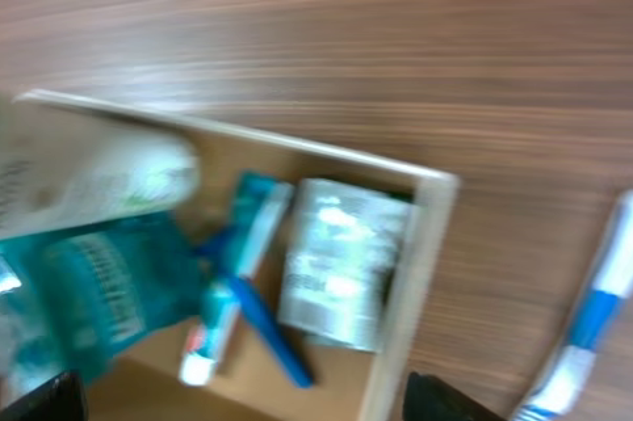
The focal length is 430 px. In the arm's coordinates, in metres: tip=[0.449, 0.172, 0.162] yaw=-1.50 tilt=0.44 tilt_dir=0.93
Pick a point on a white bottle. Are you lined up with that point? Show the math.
White bottle: at (28, 168)
Where the gripper would land: (345, 266)
Error right in the image ≈ -0.097 m
Error up in the image ≈ 0.049 m
Image right, in the arm's axes = (cos(yaw), sin(yaw)) = (cos(-1.50), sin(-1.50)) = (0.071, -0.997)
Image up, in the arm's axes = (-sin(yaw), cos(yaw)) = (0.997, 0.071)
Move = error right * image right + error up * image up = -0.097 * (0.071, -0.997) + 0.049 * (0.997, 0.071) = (0.042, 0.100) m
Goal = tip + move = (0.449, 0.172) + (0.042, 0.100) = (0.491, 0.272) m
Distance to move = sqrt(0.042^2 + 0.100^2) = 0.108 m
Lined up (within 0.02 m)? 0.108 >= 0.02, so no
